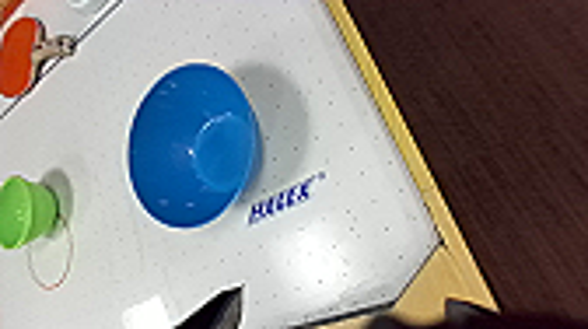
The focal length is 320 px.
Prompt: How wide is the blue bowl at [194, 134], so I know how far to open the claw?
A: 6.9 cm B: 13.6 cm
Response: B: 13.6 cm

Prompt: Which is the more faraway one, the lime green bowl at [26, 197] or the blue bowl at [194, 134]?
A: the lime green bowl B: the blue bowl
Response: A: the lime green bowl

